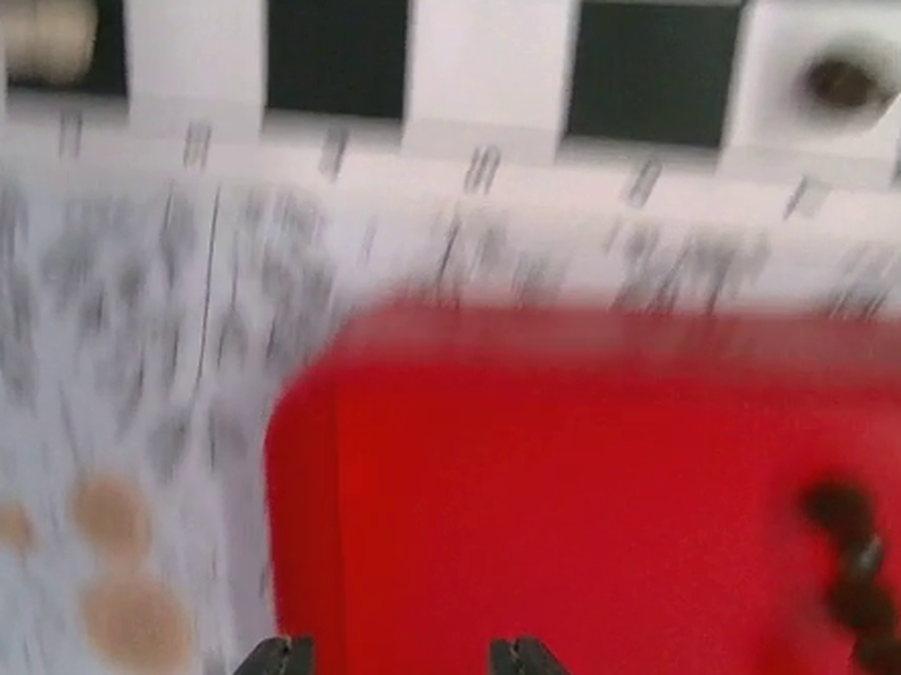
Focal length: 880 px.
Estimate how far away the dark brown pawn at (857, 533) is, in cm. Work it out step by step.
Real size ~ 2.3 cm
Endpoints: (820, 483), (879, 563)
Size in the image = sqrt((879 - 820)**2 + (563 - 483)**2) = 99 px
Depth = focal length * real size / size in the image = 880 * 2.3 / 99 = 20.4 cm
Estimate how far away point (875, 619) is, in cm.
21.2
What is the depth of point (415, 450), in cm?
24.2
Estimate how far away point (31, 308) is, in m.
0.261
